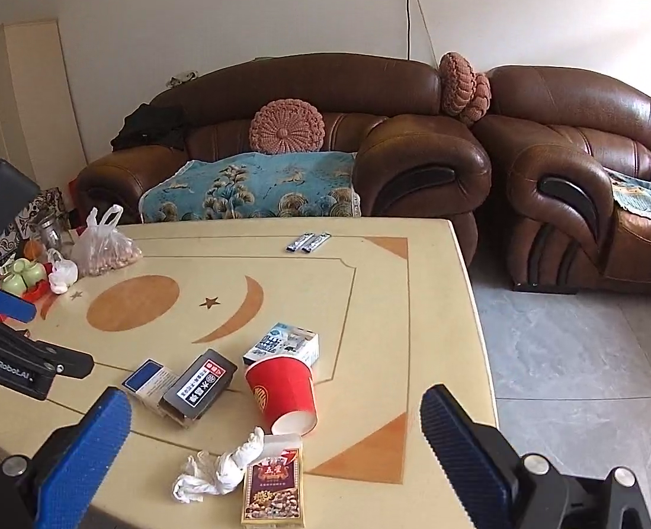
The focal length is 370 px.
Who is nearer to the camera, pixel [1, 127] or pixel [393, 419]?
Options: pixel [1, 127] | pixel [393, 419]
pixel [393, 419]
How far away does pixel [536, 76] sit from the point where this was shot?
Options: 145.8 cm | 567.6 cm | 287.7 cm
145.8 cm
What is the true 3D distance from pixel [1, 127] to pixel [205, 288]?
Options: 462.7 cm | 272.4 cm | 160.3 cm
272.4 cm
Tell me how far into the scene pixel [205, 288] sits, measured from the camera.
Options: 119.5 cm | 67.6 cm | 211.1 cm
67.6 cm
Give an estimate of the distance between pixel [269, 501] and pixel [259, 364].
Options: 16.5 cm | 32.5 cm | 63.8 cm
16.5 cm
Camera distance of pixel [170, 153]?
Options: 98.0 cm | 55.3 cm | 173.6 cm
173.6 cm
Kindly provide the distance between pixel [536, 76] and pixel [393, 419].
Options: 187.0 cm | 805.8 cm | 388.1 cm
187.0 cm
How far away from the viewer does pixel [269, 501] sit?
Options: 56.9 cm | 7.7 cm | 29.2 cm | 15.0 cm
29.2 cm
